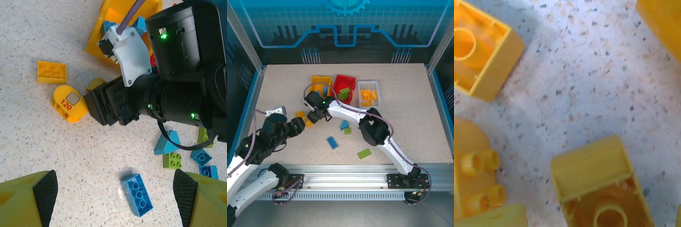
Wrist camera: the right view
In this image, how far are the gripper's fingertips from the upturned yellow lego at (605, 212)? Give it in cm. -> 0.7 cm
